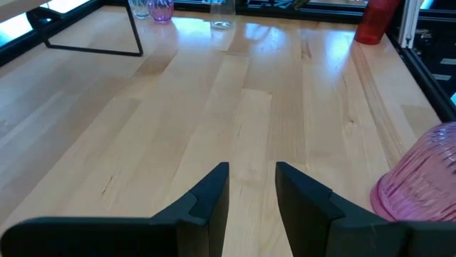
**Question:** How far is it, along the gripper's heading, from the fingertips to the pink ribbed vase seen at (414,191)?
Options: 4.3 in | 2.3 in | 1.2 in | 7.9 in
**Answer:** 2.3 in

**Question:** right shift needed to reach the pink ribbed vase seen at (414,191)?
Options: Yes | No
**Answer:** Yes

